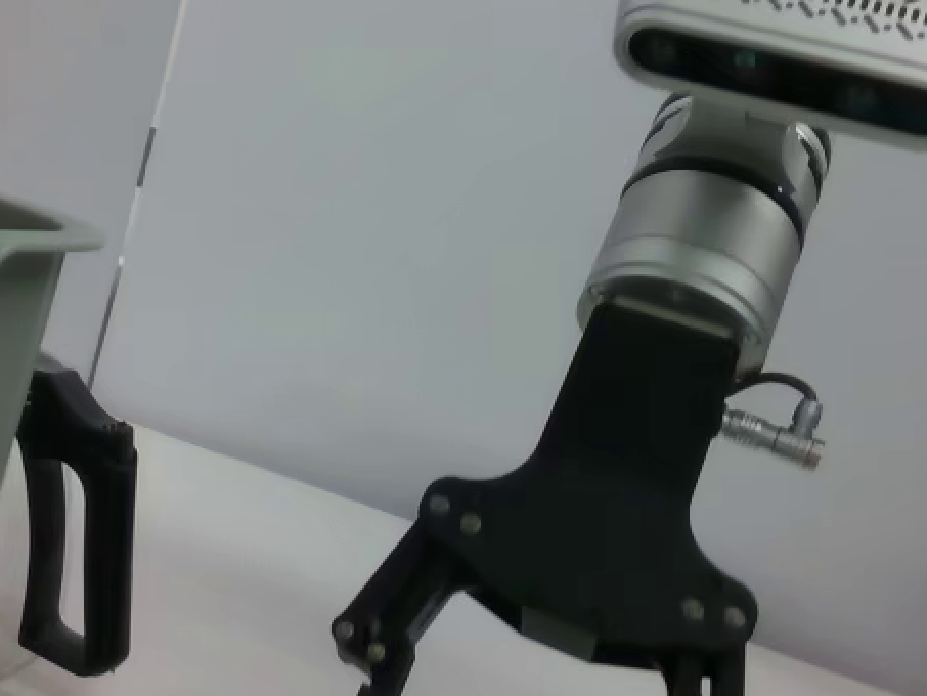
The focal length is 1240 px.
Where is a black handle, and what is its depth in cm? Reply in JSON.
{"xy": [68, 430], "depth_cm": 44.8}
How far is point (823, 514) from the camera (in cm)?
78.4
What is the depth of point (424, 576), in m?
0.35
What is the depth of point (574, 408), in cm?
35.0
